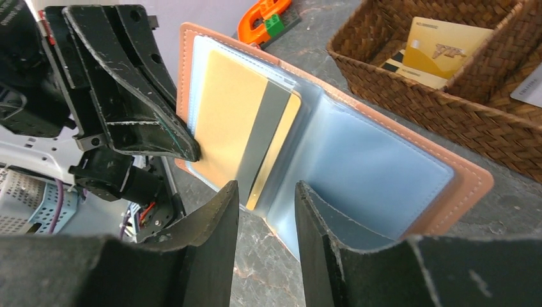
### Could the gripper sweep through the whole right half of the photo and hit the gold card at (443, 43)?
yes

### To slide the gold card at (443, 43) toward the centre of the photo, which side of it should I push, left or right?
right

